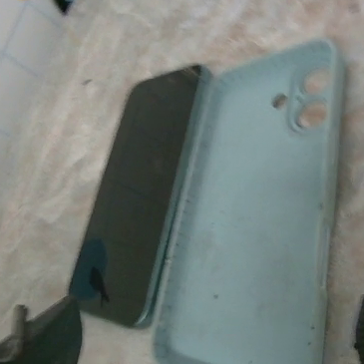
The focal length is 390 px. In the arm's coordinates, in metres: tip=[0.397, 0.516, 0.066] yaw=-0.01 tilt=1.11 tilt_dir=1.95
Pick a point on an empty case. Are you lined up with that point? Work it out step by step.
Empty case: at (253, 234)
Going straight down, the gripper lands at: (319, 341)
Gap right in the image ≈ -0.023 m
Gap up in the image ≈ 0.044 m
Image right, in the arm's axes = (cos(yaw), sin(yaw)) = (cos(-0.01), sin(-0.01)) = (1.000, -0.010)
Image up, in the arm's axes = (-sin(yaw), cos(yaw)) = (0.010, 1.000)
Move = gap right * image right + gap up * image up = -0.023 * (1.000, -0.010) + 0.044 * (0.010, 1.000) = (-0.023, 0.044) m
New position = tip + move = (0.397, 0.516) + (-0.023, 0.044) = (0.374, 0.560) m
Length of the move = sqrt((-0.023)^2 + 0.044^2) = 0.050 m
Lined up (within 0.02 m)? 0.050 >= 0.02, so no
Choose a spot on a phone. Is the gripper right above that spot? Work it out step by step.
Phone: at (134, 204)
Going straight down, the gripper lands at: (319, 341)
Gap right in the image ≈ -0.091 m
Gap up in the image ≈ 0.074 m
Image right, in the arm's axes = (cos(yaw), sin(yaw)) = (cos(-0.01), sin(-0.01)) = (1.000, -0.010)
Image up, in the arm's axes = (-sin(yaw), cos(yaw)) = (0.010, 1.000)
Move = gap right * image right + gap up * image up = -0.091 * (1.000, -0.010) + 0.074 * (0.010, 1.000) = (-0.090, 0.075) m
New position = tip + move = (0.397, 0.516) + (-0.090, 0.075) = (0.307, 0.591) m
Length of the move = sqrt((-0.090)^2 + 0.075^2) = 0.117 m
Lined up (within 0.02 m)? 0.117 >= 0.02, so no
